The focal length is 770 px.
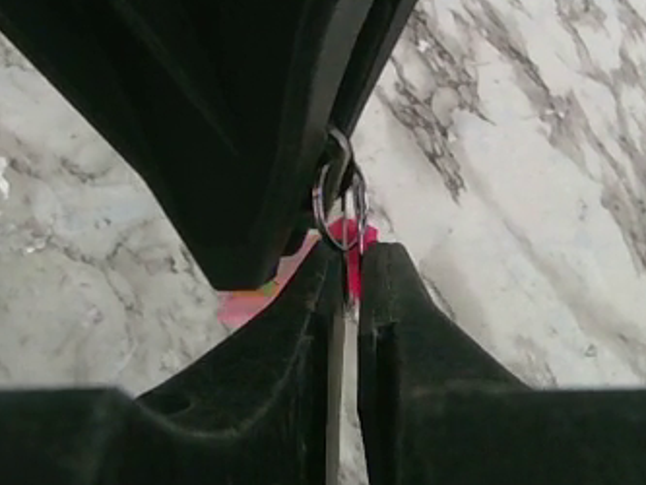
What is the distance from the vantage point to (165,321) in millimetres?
312

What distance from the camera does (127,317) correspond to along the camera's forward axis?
307 millimetres

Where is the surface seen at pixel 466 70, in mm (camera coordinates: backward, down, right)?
(-417, -96, 80)

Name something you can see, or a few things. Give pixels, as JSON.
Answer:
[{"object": "metal ring", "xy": [340, 200]}]

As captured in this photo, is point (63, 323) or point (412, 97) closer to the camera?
point (63, 323)

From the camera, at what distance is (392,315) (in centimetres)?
10.3

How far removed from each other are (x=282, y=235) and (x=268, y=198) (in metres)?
0.011

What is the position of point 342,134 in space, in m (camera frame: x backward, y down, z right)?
(-0.132, -0.019, 0.003)

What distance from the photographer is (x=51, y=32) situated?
0.399ft

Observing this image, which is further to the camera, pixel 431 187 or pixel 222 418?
pixel 431 187

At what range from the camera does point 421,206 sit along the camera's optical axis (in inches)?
14.80

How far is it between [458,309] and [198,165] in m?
0.252

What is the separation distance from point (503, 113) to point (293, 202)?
12.24 inches

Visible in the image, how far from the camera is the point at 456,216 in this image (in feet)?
1.254

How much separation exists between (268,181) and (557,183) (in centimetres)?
32.2

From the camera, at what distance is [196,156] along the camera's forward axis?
0.435 feet

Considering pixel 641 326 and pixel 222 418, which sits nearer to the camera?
pixel 222 418

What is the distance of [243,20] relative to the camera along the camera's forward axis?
0.363 feet
